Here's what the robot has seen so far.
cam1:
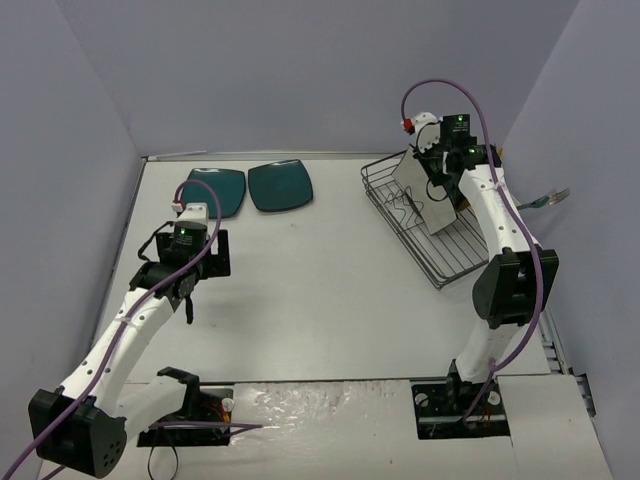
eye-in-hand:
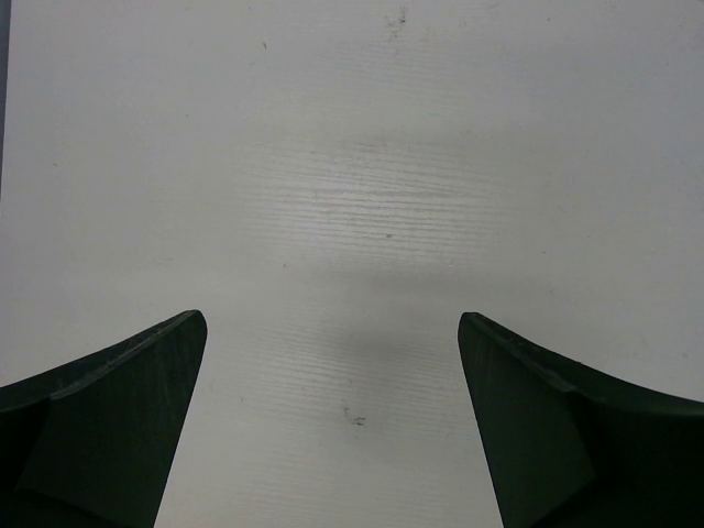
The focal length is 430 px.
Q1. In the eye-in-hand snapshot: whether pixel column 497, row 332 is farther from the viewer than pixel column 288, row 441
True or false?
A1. False

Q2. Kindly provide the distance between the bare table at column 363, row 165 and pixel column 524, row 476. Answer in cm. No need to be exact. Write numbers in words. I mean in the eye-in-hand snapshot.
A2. Twenty-three centimetres

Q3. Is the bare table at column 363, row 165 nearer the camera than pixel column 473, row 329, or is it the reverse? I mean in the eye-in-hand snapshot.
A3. Pixel column 473, row 329

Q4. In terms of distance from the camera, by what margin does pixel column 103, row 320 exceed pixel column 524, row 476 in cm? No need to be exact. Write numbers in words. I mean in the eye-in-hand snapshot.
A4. Twenty-two centimetres

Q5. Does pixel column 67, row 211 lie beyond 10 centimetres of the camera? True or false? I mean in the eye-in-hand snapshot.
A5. True

